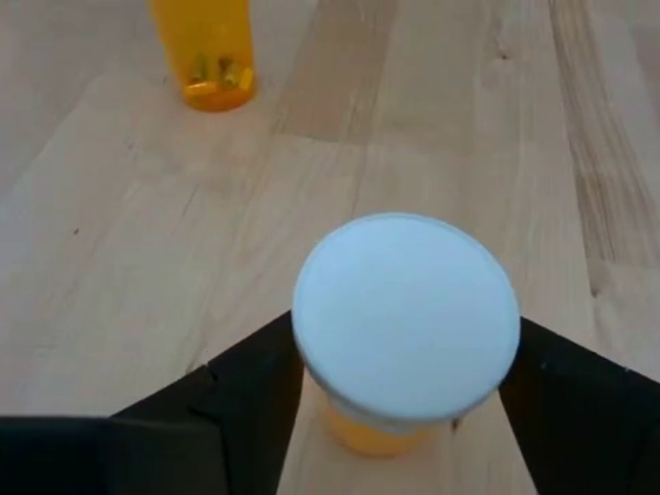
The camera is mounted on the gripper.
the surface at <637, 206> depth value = 18.4 cm
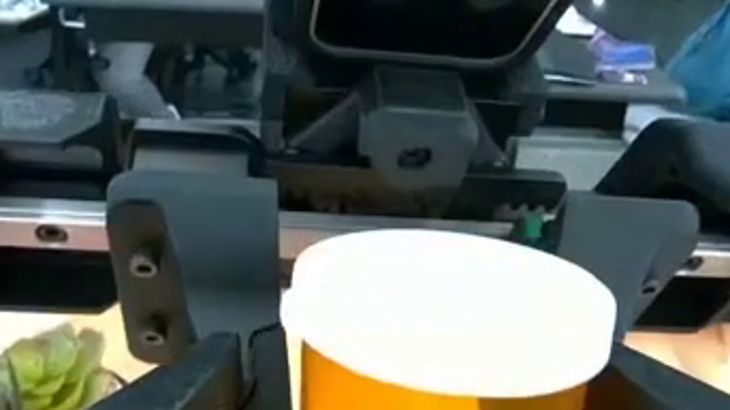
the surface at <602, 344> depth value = 8.9 cm
